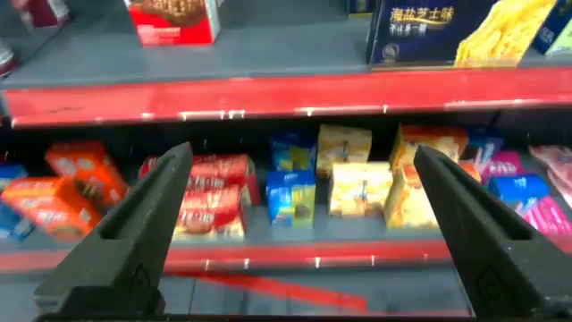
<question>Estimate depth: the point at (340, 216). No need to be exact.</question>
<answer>approximately 64 centimetres</answer>
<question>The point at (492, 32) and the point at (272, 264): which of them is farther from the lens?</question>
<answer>the point at (272, 264)</answer>
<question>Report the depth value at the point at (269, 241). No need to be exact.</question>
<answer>approximately 61 centimetres</answer>
